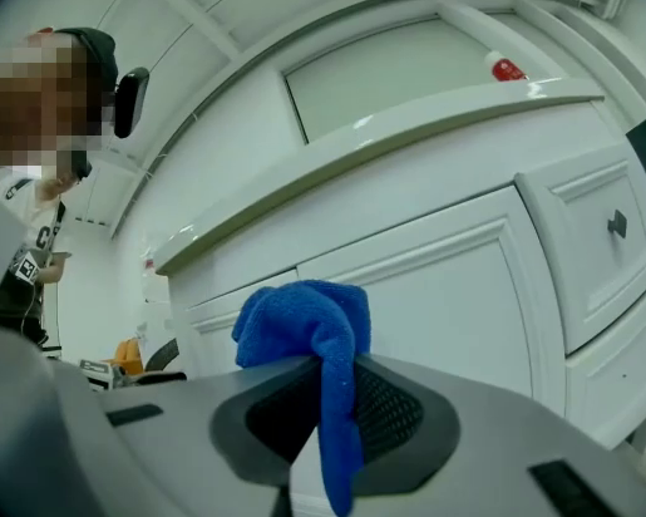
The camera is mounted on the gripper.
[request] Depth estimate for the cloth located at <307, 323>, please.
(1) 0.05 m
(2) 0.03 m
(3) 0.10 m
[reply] 3
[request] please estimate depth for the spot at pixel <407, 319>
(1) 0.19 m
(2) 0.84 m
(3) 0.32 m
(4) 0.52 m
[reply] 1
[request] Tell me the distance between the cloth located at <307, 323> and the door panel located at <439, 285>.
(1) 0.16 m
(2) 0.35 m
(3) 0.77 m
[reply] 1
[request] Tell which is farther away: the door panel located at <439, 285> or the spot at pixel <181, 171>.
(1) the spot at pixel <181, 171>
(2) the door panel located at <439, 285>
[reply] 1
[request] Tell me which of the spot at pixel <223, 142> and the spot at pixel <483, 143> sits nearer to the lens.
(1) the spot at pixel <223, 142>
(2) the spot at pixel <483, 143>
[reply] 2
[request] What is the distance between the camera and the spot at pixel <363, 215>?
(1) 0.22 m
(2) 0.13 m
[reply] 1
